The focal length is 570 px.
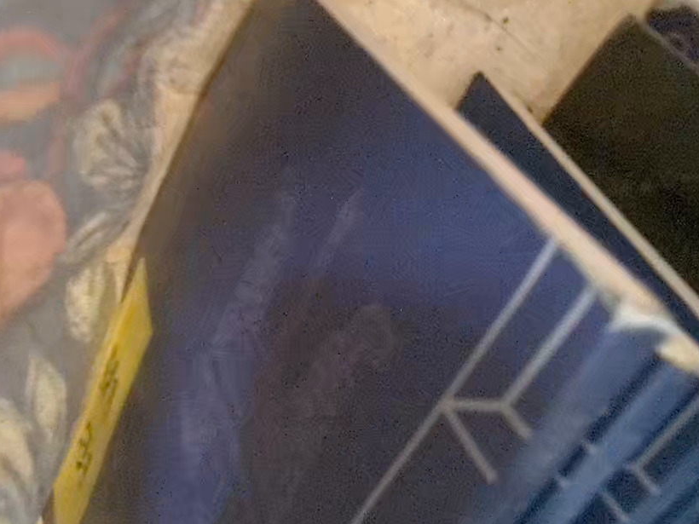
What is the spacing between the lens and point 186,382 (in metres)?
0.121

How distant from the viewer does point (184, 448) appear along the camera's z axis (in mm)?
115

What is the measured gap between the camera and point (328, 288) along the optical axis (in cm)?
9.1

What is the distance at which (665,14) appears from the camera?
14.9 centimetres

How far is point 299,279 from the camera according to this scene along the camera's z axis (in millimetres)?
97

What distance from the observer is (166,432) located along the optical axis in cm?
12.3

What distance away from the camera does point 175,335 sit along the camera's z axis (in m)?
0.130
